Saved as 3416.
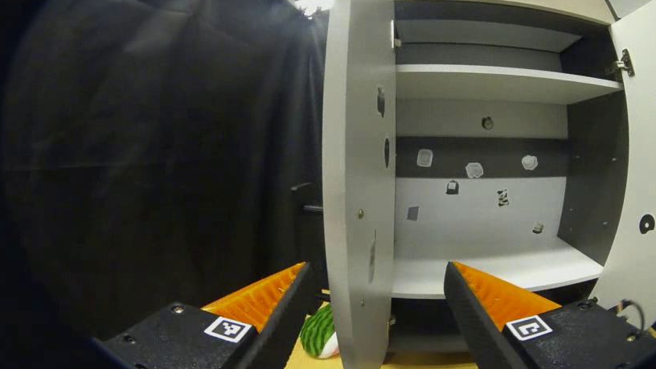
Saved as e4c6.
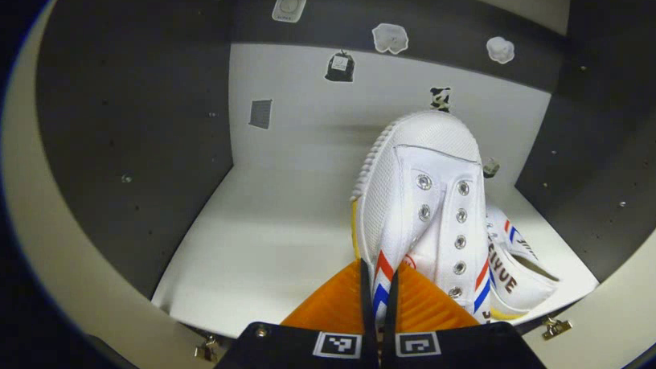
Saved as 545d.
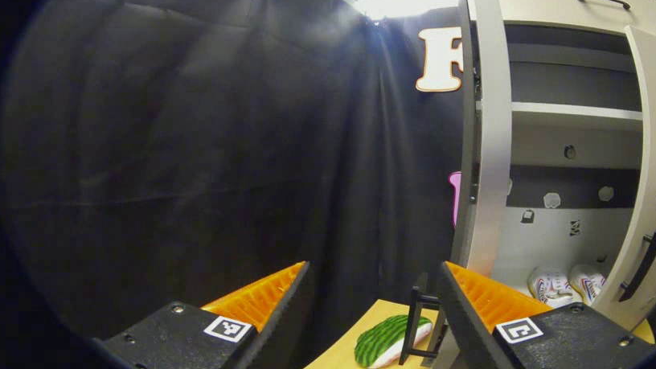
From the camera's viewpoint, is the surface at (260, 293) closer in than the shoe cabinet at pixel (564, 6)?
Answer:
Yes
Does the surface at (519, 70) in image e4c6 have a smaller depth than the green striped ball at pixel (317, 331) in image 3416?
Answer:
Yes
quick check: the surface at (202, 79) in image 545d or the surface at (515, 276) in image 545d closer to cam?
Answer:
The surface at (202, 79) in image 545d
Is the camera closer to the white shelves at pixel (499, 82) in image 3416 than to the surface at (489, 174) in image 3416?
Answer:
Yes
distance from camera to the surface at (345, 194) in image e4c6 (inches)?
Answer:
About 12.9 in
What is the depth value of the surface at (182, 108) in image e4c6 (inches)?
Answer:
About 8.8 in
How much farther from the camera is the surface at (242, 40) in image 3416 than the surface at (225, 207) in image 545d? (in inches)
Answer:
7.1 in
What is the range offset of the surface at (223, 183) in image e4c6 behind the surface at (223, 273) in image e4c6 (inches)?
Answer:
About 4.6 in
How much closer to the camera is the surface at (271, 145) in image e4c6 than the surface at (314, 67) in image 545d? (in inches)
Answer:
13.3 in
